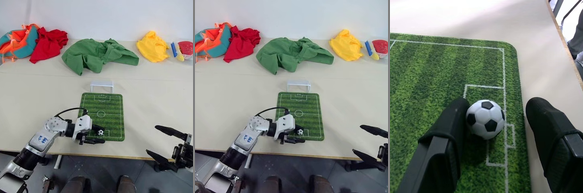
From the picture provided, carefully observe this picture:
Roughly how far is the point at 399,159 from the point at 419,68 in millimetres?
78

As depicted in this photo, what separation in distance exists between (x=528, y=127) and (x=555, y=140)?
3.8 centimetres

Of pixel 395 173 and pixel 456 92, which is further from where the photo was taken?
pixel 456 92

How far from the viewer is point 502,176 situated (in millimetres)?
85

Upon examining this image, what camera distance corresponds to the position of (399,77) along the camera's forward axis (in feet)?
0.434

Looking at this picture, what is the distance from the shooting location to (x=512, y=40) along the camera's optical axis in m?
0.171

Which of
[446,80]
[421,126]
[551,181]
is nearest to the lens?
[551,181]

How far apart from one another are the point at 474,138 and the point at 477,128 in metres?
0.014

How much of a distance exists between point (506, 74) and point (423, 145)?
3.67 inches

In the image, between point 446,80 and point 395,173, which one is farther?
point 446,80

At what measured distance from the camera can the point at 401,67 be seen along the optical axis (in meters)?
0.140

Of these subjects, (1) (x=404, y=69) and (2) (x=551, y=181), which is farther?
(1) (x=404, y=69)

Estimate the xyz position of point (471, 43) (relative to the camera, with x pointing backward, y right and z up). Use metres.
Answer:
(-0.162, -0.015, 0.054)

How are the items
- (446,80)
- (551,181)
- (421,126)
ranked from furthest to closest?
(446,80), (421,126), (551,181)

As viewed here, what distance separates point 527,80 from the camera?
134 millimetres

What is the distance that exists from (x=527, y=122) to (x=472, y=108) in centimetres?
4.0

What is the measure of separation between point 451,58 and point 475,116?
0.081m

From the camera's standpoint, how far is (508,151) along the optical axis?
93 millimetres

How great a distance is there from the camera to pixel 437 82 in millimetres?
129

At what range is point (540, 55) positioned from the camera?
15.7cm

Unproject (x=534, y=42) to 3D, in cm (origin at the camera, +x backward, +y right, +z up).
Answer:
(-17.1, 5.3, 5.9)

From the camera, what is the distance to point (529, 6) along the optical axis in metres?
0.230

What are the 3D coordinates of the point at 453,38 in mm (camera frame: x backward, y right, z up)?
(-168, -35, 62)
